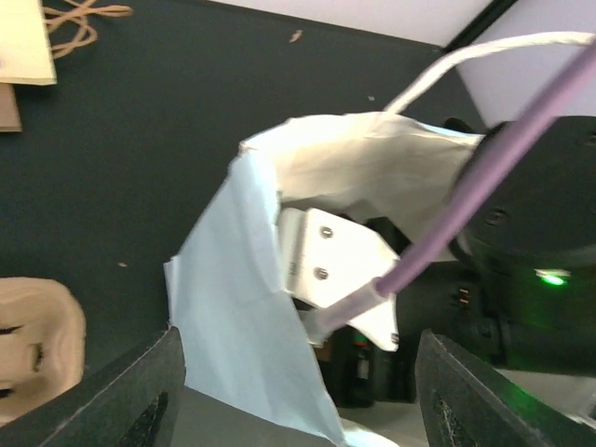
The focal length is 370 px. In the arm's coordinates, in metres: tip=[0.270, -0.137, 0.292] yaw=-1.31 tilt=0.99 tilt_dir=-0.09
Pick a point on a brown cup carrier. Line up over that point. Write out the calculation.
Brown cup carrier: at (42, 318)
Going straight down, the gripper lands at: (155, 389)
Offset right in the image ≈ -0.096 m
Offset up in the image ≈ 0.047 m
Image right, in the arm's axes = (cos(yaw), sin(yaw)) = (cos(-1.31), sin(-1.31)) = (0.258, -0.966)
Image up, in the arm's axes = (-sin(yaw), cos(yaw)) = (0.966, 0.258)
Move = offset right × image right + offset up × image up = -0.096 × (0.258, -0.966) + 0.047 × (0.966, 0.258) = (0.021, 0.105) m
Target = tip + move = (0.270, -0.137) + (0.021, 0.105) = (0.291, -0.032) m
Length of the move = √(0.021² + 0.105²) = 0.107 m
Lined up already (within 0.02 m)? 0.107 ≥ 0.02, so no
